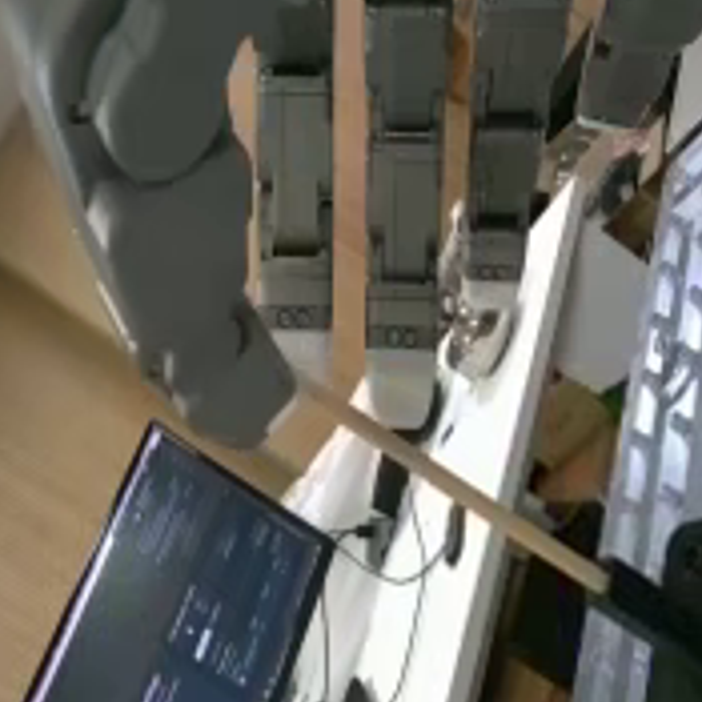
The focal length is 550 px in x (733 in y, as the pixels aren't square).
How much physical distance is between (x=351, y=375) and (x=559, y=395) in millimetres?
943

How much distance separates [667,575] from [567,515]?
789 millimetres

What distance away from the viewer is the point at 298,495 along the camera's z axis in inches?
36.94

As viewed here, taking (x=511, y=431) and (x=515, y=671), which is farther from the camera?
(x=515, y=671)

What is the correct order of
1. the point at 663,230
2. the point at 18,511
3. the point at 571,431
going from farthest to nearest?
the point at 18,511
the point at 571,431
the point at 663,230

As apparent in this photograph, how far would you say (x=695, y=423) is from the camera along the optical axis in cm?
22.4

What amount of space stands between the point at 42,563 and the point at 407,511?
223.2cm

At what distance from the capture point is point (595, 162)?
2102 millimetres

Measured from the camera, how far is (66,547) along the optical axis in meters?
2.51

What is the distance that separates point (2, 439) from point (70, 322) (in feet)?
1.59

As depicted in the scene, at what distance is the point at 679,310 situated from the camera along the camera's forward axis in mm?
260

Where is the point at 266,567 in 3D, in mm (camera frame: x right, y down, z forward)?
(-126, 245, 843)

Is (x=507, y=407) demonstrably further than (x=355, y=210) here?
No

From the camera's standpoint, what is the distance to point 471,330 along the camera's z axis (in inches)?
28.23

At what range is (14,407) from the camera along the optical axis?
257.6 centimetres

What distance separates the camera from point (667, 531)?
21.7cm

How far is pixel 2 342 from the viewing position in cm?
261.8

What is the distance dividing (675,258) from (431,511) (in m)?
0.51

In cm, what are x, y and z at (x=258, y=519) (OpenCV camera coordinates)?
(-14.1, 19.4, 86.0)

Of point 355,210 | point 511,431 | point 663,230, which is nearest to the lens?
point 663,230

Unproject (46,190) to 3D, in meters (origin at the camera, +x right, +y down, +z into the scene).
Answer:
(-1.399, -0.557, 2.539)

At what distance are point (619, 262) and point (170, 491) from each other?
69.5cm

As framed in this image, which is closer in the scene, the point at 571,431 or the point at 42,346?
the point at 571,431
